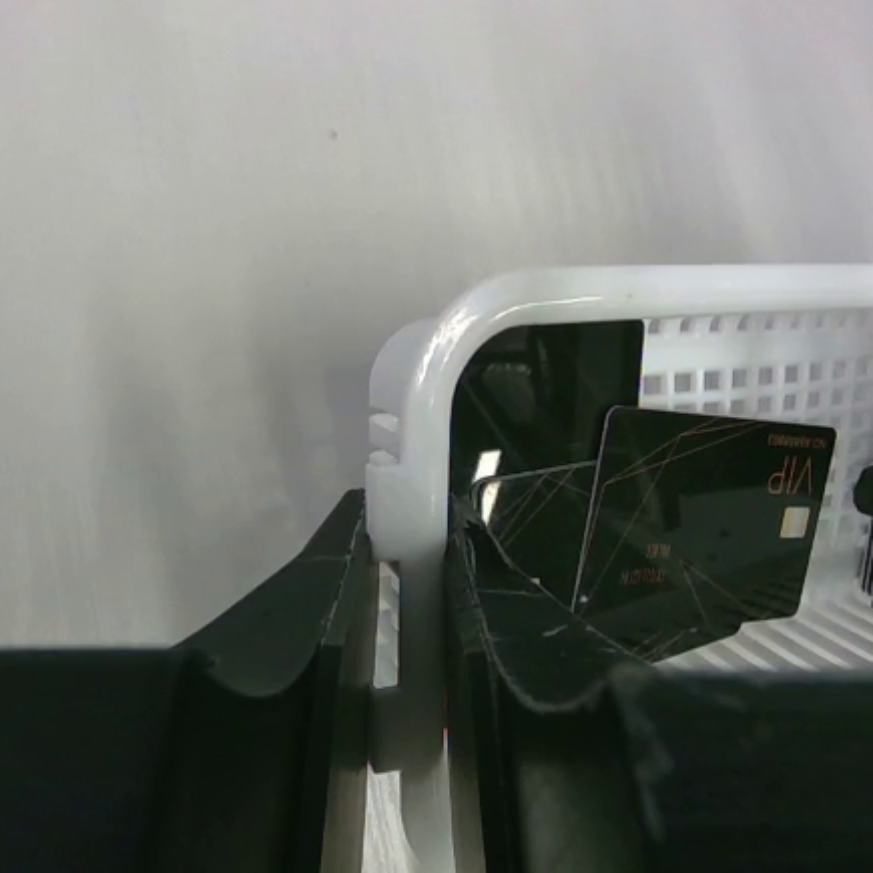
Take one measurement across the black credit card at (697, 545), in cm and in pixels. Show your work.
Physical size: about 5.9 cm
Opposite edges: (678, 650), (722, 417)
Apparent size = sqrt((722 - 678)^2 + (650 - 417)^2) = 237 px
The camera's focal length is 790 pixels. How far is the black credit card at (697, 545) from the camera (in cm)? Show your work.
Distance = focal length * physical size / apparent size = 790 * 5.9 / 237 = 19.7 cm
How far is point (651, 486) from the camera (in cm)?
18.1
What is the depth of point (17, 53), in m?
0.170
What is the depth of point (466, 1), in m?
0.231
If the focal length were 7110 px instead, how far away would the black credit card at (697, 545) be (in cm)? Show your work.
Distance = focal length * physical size / apparent size = 7110 * 5.9 / 237 = 177.0 cm
